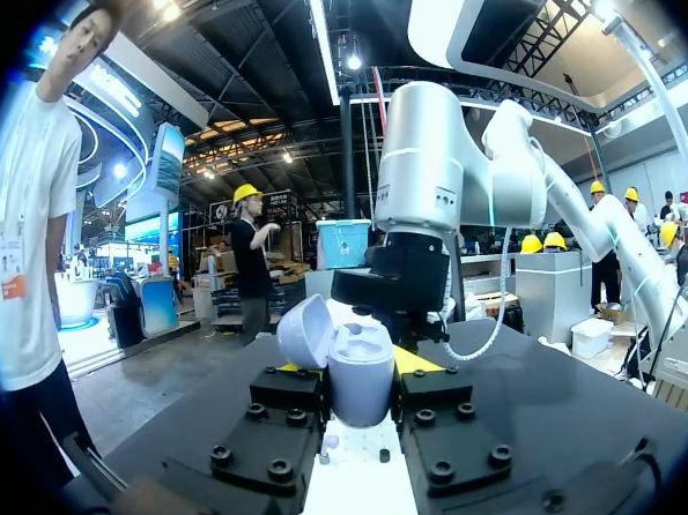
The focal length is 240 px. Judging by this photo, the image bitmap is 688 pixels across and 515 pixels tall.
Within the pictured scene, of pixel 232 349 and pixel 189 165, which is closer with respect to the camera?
pixel 232 349

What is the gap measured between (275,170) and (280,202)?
98.7cm

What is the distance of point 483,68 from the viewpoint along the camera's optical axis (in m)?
1.92

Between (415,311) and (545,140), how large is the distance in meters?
4.97

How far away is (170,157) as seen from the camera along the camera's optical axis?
257.8cm

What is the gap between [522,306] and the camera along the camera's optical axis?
1814 millimetres

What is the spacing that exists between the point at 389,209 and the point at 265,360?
1.387 feet

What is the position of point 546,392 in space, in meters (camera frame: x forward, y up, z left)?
(0.207, -0.189, -0.274)

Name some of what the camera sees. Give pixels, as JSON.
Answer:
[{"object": "case", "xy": [356, 360]}]

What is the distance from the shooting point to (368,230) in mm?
1591

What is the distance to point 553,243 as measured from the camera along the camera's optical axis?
1470 mm

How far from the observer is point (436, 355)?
0.43 metres

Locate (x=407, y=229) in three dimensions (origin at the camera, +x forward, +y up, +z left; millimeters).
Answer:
(230, 28, -61)

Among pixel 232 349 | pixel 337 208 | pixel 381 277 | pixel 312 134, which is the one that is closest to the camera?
pixel 381 277

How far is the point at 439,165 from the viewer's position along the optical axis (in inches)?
8.44

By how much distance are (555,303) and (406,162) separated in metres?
1.98

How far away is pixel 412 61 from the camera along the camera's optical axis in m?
2.56

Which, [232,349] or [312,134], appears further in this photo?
[312,134]
